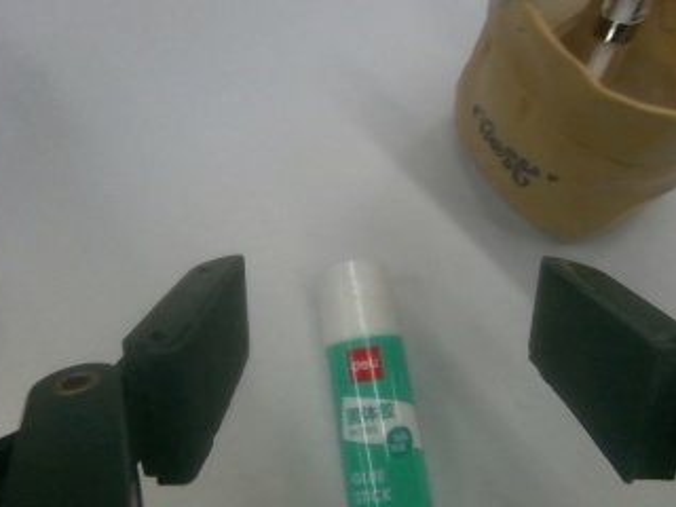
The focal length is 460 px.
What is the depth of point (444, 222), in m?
0.18
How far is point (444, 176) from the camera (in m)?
0.19
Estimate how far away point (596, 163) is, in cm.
12.5
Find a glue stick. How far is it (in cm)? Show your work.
Position in the image: (372, 389)
Endpoints: (332, 393), (409, 381)
Apparent size = √((409 − 332)² + (393 − 381)²) = 78 px
Real size ≈ 2.4 cm
Distance from the camera = focal length × real size ÷ apparent size = 460 × 2.4 ÷ 78 = 14.2 cm
